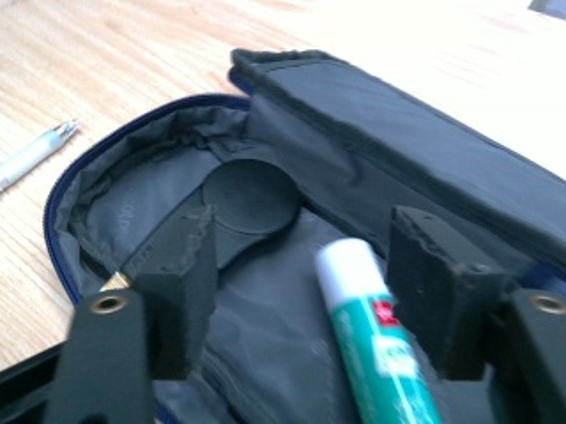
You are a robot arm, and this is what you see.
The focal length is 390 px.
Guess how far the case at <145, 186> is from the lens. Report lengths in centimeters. 19.5
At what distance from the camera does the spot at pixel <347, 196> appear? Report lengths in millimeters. 191
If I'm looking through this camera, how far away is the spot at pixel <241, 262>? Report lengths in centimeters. 17.9
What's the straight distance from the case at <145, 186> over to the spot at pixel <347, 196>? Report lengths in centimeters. 10.2
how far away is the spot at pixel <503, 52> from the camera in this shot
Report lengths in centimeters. 30.5
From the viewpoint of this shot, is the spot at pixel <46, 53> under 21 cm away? no
